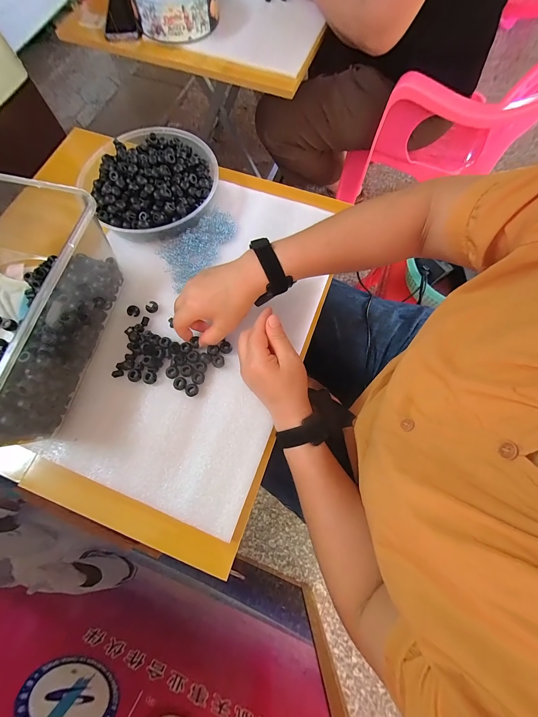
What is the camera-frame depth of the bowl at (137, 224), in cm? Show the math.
Opposite edges: (76, 181), (218, 181)
Actual size parallel to the image plane: about 24.2 cm
Size in pixels = 218 - 76 = 142 px
Focal length: about 280 px
Distance from the camera = focal length * actual size / size in pixels = 280 * 24.2 / 142 = 47.7 cm
